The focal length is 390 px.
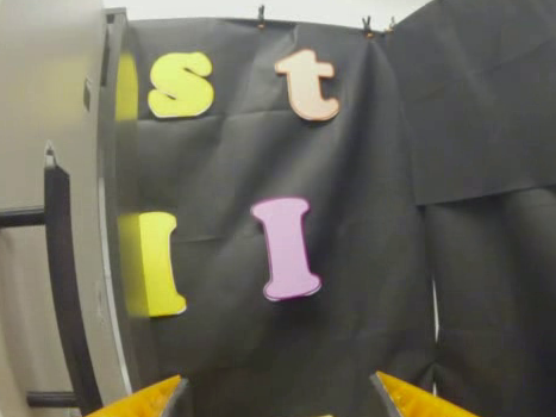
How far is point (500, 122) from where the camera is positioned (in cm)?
90.4

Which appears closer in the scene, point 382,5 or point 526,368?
point 526,368

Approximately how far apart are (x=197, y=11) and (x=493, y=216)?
4.107 feet

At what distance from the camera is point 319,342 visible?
3.518 feet

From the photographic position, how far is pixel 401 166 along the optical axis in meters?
1.214

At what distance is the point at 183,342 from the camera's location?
974mm

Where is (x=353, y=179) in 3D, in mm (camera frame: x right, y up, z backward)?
(235, 106, -1196)

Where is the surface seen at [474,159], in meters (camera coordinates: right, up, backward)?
(0.564, 0.169, -1.005)

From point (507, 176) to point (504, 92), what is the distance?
26.3 centimetres

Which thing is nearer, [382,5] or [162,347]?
[162,347]

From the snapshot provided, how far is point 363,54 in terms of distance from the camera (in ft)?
4.134

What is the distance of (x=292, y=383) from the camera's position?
1028mm

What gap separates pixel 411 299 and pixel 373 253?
0.705 feet

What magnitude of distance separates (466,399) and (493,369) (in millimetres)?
174

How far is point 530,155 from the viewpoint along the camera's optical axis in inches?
32.59

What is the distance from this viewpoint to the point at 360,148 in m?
1.216

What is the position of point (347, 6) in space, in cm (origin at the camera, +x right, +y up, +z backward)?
(27.5, 92.6, -134.3)

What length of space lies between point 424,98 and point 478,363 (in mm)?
973

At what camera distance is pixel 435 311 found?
1158mm

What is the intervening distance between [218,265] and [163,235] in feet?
0.585

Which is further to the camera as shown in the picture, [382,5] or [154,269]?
[382,5]
